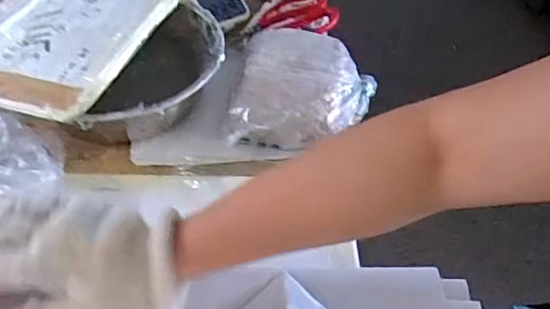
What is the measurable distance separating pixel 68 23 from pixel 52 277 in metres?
0.33

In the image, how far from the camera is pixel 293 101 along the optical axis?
54.2 cm

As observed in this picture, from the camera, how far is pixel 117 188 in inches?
20.98

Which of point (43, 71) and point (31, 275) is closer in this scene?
point (31, 275)

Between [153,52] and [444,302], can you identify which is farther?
[153,52]

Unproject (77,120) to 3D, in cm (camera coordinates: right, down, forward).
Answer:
(-18.1, -3.2, 48.9)

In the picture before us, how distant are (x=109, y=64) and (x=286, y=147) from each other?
19.9cm

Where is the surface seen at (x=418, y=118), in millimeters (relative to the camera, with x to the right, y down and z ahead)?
(91, -23, 338)

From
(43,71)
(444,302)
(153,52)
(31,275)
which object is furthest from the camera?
(153,52)

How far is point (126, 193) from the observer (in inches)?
20.91

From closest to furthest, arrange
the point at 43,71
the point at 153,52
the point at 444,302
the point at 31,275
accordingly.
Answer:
the point at 31,275 < the point at 444,302 < the point at 43,71 < the point at 153,52

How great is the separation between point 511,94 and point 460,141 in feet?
0.13

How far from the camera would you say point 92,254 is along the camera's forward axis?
349 mm

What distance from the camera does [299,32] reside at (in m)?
0.62

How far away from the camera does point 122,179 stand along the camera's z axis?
0.54 metres

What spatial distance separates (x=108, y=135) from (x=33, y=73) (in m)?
0.09

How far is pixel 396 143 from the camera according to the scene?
0.33 meters

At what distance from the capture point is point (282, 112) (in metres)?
0.53

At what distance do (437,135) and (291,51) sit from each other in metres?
0.29

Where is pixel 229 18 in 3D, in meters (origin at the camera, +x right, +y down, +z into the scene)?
(-0.061, -0.182, 0.712)

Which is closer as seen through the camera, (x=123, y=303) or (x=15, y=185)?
(x=123, y=303)

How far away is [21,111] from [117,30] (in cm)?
13.9

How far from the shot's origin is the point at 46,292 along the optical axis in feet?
1.13
